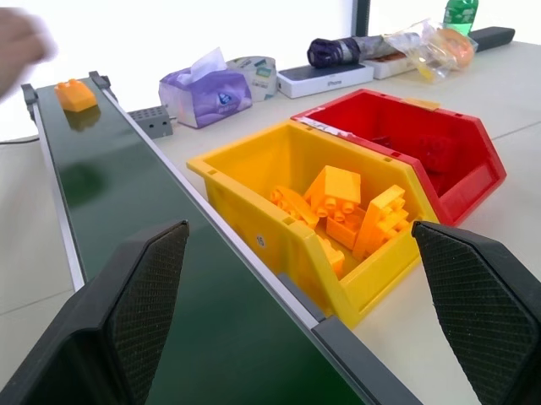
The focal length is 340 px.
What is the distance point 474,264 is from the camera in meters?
0.074

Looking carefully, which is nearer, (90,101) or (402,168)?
(402,168)

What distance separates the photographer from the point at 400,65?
651mm

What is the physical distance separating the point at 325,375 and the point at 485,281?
0.273 feet

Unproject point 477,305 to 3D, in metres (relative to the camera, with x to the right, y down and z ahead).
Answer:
(0.046, 0.023, 0.073)

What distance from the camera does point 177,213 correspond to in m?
0.228

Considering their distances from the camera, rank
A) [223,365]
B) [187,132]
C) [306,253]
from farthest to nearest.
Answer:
[187,132] > [306,253] > [223,365]

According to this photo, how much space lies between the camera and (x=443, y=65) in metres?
0.627

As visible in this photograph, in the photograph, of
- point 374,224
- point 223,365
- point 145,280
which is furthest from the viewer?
point 374,224

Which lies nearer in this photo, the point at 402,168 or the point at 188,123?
the point at 402,168

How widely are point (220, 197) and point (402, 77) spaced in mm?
545

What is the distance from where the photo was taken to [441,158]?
0.302 m

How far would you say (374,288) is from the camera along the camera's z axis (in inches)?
8.38

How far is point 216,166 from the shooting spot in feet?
0.970

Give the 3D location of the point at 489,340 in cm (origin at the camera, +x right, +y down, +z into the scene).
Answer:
(4.6, 2.9, 6.9)

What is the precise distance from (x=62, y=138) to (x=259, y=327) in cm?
32.3

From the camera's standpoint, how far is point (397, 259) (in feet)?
0.752

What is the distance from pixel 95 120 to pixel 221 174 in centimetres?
23.1

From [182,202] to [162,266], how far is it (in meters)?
0.162

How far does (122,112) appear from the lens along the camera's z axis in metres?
0.411

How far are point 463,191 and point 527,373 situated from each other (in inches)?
10.03

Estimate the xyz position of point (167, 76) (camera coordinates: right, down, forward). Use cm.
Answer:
(-16.4, -20.1, 52.5)

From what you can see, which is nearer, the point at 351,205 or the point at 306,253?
the point at 306,253
